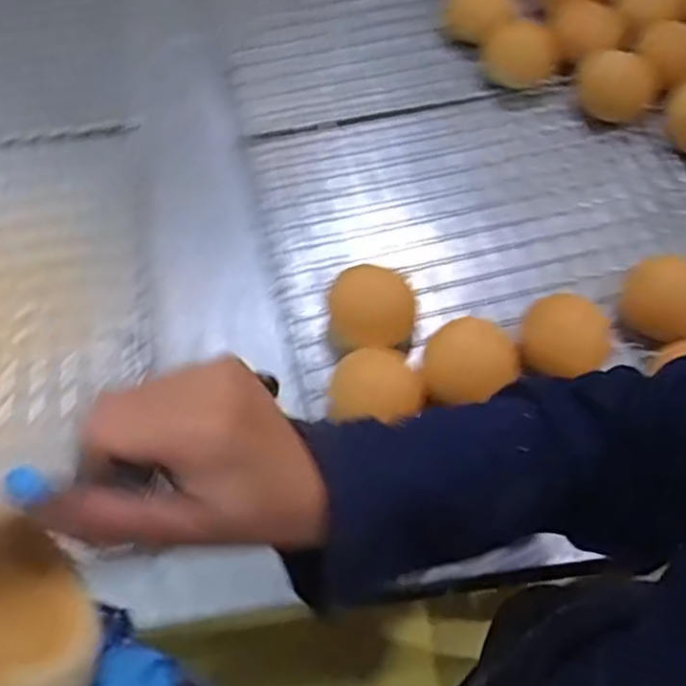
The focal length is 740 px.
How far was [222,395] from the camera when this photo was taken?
0.276m

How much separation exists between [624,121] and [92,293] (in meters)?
0.561

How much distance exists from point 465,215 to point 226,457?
49.5cm

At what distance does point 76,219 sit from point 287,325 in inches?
8.80

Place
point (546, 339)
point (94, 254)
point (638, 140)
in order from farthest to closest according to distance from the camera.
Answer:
point (638, 140)
point (94, 254)
point (546, 339)

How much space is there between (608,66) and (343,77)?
281mm

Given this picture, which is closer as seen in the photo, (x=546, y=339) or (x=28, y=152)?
(x=546, y=339)

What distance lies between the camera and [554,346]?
0.611 m

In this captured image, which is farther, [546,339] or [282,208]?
[282,208]

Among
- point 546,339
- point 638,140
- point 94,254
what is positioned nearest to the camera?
point 546,339

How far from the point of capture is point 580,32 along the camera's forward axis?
30.75 inches

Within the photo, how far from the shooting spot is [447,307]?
65.5 cm

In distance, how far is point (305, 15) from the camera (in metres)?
0.850

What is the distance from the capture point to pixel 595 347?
0.622 metres

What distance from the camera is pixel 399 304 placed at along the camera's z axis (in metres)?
0.623

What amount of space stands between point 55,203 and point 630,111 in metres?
0.588

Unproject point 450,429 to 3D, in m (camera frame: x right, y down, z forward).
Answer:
(0.052, 0.042, 0.359)

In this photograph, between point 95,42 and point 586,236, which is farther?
point 95,42

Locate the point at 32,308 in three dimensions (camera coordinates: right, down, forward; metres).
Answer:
(-0.271, -0.030, 0.652)

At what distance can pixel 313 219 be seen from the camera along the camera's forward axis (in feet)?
2.332

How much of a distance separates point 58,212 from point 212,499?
19.65 inches

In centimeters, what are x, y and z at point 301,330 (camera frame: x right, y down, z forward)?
(-3.6, -1.1, 65.1)

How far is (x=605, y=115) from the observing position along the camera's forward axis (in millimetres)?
762
